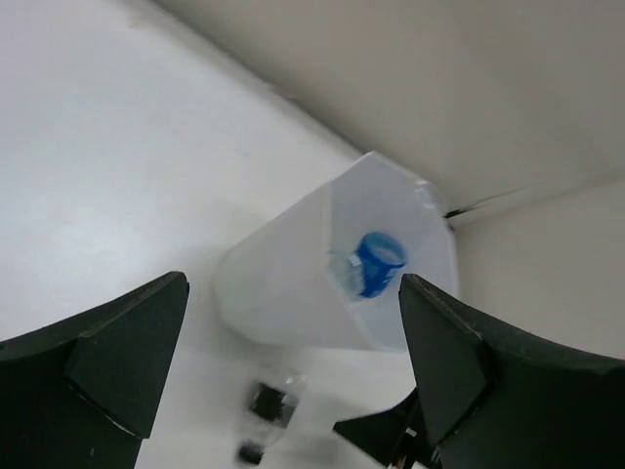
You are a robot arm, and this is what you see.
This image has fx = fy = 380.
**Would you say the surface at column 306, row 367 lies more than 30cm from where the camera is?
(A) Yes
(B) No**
A

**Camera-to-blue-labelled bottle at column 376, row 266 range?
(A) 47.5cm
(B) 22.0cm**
A

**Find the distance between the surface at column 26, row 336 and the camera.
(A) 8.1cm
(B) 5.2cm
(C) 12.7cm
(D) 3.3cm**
A

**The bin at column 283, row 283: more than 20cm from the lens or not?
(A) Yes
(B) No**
A

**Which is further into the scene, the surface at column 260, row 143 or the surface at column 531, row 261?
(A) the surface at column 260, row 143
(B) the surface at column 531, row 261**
B

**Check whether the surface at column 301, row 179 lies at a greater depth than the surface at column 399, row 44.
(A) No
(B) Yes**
B

